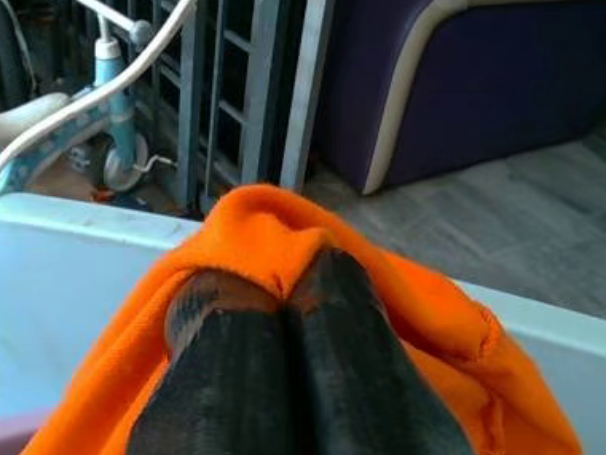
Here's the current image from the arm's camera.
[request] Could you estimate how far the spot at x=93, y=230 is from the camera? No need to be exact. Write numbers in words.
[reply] thirty-one centimetres
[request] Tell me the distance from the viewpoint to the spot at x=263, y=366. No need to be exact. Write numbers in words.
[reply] seven centimetres
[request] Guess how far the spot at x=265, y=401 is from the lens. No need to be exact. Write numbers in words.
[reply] six centimetres
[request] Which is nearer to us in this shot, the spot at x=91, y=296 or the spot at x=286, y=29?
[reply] the spot at x=91, y=296
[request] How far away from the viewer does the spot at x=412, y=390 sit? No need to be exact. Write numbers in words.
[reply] six centimetres
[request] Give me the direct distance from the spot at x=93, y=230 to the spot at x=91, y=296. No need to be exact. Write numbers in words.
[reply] four centimetres
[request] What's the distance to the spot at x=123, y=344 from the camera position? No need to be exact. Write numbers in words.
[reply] nine centimetres
